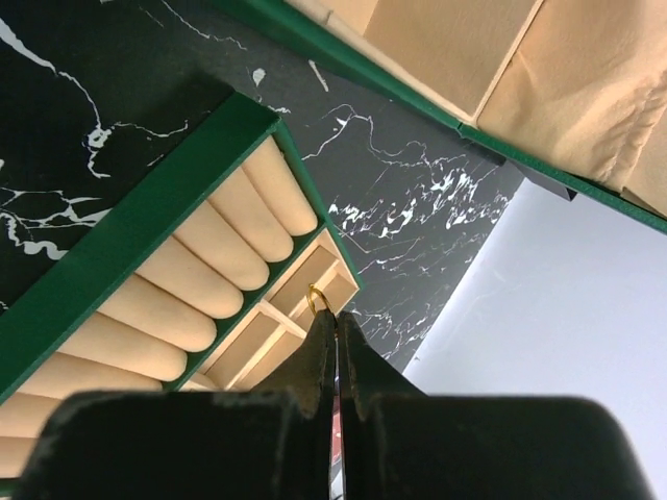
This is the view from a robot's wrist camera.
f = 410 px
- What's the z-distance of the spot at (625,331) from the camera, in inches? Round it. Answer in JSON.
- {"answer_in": 21}
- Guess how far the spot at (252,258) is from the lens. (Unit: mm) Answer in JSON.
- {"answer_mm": 170}
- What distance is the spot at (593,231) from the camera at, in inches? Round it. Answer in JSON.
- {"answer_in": 21}
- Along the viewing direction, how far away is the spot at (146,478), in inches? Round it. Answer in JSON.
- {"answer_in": 1}
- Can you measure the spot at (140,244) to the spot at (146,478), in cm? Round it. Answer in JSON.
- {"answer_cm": 11}
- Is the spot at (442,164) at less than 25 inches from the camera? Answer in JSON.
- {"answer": true}
